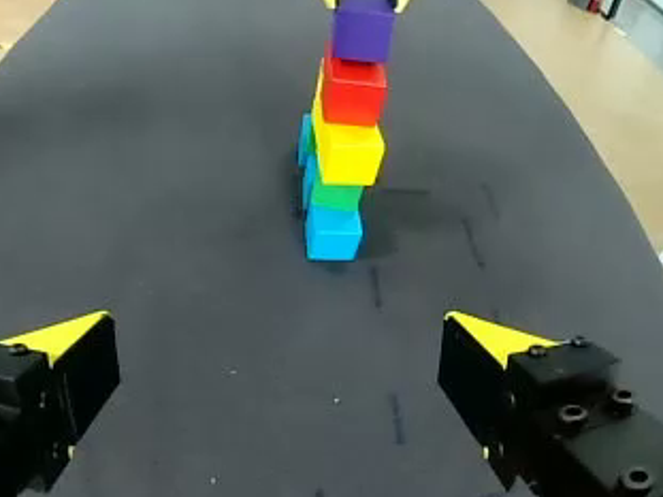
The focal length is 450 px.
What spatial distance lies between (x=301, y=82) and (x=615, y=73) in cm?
294.5

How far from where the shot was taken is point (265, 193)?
325mm

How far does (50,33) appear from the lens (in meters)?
0.412

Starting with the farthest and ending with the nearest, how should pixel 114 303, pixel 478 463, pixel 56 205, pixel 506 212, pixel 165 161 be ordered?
pixel 506 212, pixel 165 161, pixel 56 205, pixel 114 303, pixel 478 463

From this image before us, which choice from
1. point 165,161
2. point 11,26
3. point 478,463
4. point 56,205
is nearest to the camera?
point 478,463

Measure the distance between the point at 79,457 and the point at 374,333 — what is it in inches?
7.14

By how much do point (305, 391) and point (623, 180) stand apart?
6.560ft

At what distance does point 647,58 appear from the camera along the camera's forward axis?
2.833 metres

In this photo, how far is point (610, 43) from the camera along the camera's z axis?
280.2 centimetres

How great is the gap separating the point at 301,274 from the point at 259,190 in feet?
0.253

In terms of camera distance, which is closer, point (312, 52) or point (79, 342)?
point (79, 342)

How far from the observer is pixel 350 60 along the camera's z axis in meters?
0.234

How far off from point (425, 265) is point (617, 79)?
2.934 metres

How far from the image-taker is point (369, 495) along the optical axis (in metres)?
0.210

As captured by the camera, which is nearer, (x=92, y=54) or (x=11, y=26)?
(x=92, y=54)

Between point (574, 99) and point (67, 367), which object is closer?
point (67, 367)

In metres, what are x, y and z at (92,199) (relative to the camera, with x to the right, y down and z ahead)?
(-0.170, -0.030, 0.290)

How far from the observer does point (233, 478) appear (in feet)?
0.667

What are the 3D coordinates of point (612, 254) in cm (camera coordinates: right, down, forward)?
(24.9, 1.7, 34.5)

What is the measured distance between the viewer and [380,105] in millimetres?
238

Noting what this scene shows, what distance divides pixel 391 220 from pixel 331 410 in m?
0.150

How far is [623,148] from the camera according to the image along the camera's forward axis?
6.126ft

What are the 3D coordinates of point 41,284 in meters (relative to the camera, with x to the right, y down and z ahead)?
(-0.179, 0.031, 0.242)
